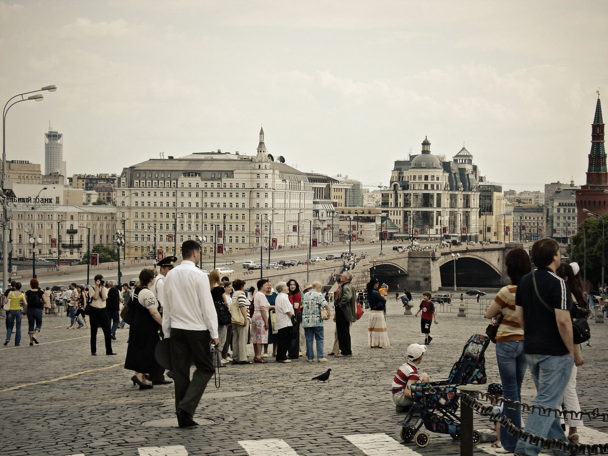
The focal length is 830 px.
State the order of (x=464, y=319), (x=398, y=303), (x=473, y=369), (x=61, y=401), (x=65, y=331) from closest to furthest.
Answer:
1. (x=473, y=369)
2. (x=61, y=401)
3. (x=65, y=331)
4. (x=464, y=319)
5. (x=398, y=303)

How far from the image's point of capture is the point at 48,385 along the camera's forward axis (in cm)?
1182

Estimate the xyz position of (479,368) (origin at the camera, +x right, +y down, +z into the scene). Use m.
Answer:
(1.76, 1.41, 8.30)

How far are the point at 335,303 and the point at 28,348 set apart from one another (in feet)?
22.9

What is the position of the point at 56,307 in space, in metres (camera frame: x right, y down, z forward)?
(-13.24, 4.25, 44.12)

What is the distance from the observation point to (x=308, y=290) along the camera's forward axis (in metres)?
15.3

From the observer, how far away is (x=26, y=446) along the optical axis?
7738 millimetres

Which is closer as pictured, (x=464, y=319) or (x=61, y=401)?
(x=61, y=401)

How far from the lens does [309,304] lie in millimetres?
14586

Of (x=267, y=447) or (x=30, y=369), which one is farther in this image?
(x=30, y=369)

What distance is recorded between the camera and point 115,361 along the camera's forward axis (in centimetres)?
1463

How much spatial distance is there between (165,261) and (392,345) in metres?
8.20

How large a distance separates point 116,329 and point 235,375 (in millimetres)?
11346

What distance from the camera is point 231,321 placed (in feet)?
47.3

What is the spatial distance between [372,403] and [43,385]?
4964 millimetres

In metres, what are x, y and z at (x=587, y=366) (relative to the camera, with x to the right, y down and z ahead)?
(4.85, 2.38, 14.16)

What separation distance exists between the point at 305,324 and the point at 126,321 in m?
4.22

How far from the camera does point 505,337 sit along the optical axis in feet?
25.5

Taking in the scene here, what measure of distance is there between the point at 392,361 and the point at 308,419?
5875 mm

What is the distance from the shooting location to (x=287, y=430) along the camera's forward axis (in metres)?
8.29

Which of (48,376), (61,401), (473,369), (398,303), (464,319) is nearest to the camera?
(473,369)

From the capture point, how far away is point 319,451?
743 centimetres

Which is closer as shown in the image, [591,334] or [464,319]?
[591,334]
